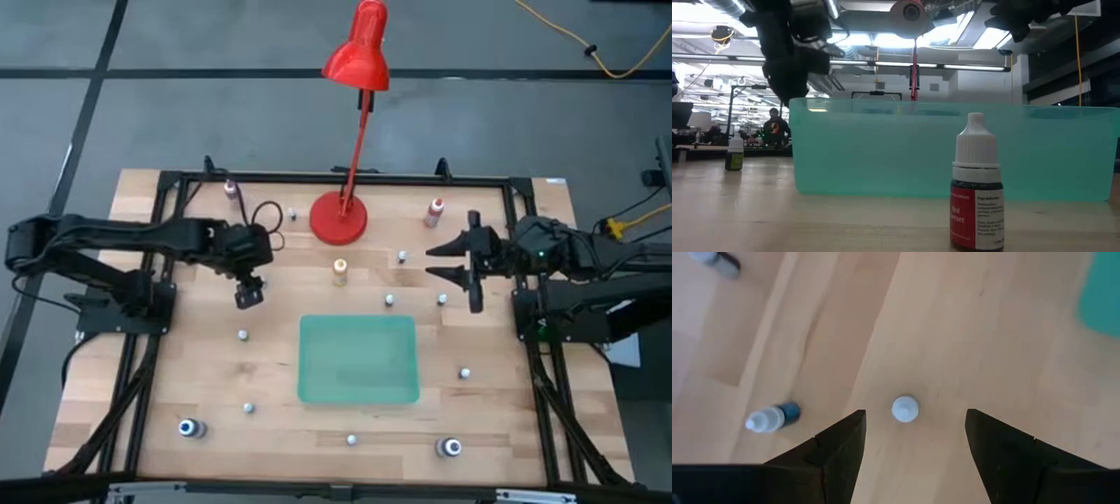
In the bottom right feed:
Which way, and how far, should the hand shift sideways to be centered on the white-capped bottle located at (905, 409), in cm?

Left by 0.5 cm.

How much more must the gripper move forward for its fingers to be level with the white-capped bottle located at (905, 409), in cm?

About 4.8 cm.

